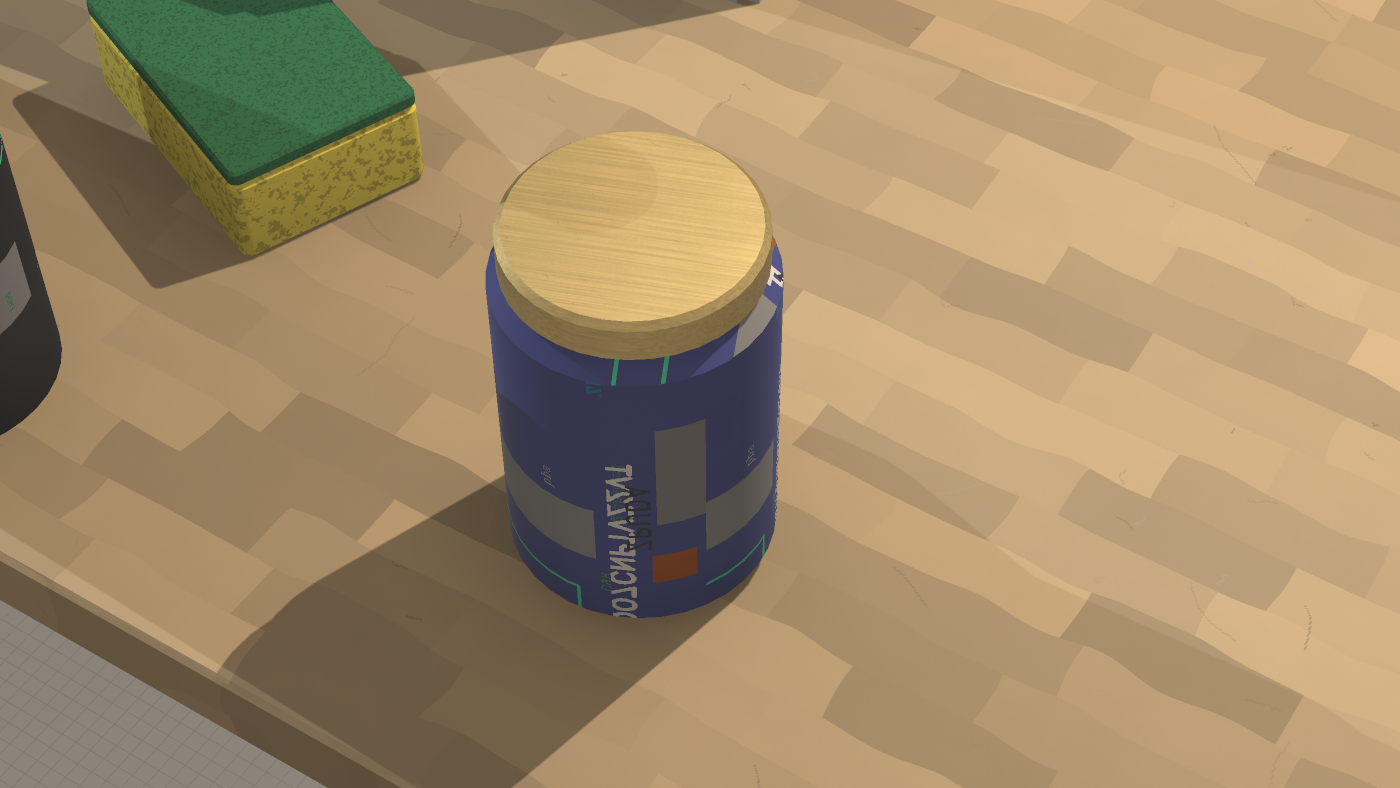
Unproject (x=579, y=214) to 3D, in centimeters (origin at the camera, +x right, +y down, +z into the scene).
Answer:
(-3.3, -4.9, 68.7)

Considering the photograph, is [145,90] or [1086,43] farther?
[1086,43]

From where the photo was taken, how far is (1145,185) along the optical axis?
88.0 cm

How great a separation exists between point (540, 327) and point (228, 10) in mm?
267

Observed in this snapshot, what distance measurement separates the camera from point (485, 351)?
83.1cm

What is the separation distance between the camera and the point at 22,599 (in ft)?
2.593

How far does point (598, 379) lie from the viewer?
2.211 ft

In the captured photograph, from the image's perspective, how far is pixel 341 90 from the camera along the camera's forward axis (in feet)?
2.802

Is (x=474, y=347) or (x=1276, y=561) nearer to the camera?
(x=1276, y=561)

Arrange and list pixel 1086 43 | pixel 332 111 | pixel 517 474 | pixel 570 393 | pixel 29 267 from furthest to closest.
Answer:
1. pixel 1086 43
2. pixel 332 111
3. pixel 29 267
4. pixel 517 474
5. pixel 570 393

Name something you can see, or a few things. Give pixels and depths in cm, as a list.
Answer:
- sponge (262, 107): 84.9 cm

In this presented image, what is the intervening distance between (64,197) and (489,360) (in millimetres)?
170

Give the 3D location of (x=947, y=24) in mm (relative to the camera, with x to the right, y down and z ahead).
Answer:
(92, -137, 935)

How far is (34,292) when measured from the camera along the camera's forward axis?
79.7cm

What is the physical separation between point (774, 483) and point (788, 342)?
0.090 m

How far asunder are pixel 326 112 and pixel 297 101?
1.2 cm

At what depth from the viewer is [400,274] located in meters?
0.854

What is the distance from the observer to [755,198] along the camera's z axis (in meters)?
0.691
